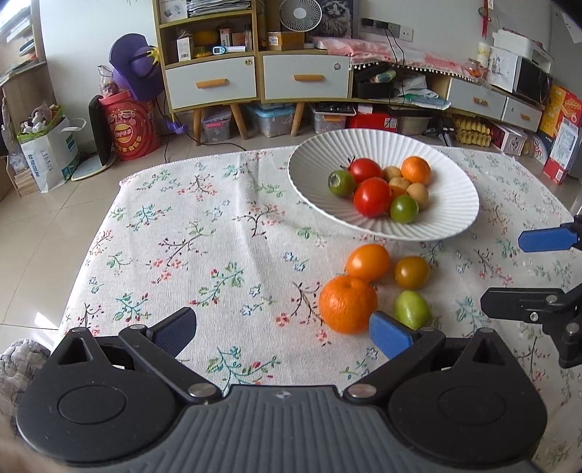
**Tell me the distance from the viewpoint to the spot at pixel x=427, y=94.**
101.6 centimetres

**Is the spot at pixel x=108, y=236 or the spot at pixel x=164, y=127 the nearer one?**
The spot at pixel x=108, y=236

**Along the viewing direction, how far away is the spot at pixel x=418, y=167?**
26.4 centimetres

**Work out how far the spot at pixel x=145, y=82 is from the camera's viewpoint.**
90.1 centimetres

**How far away from the viewer does the spot at pixel x=303, y=320 sit?**
20.1 centimetres

**What distance is the spot at pixel x=378, y=355 from the camera at?**
17.7 centimetres

**how far the spot at pixel x=164, y=127 from the spot at pixel x=427, y=94**
130.1 centimetres

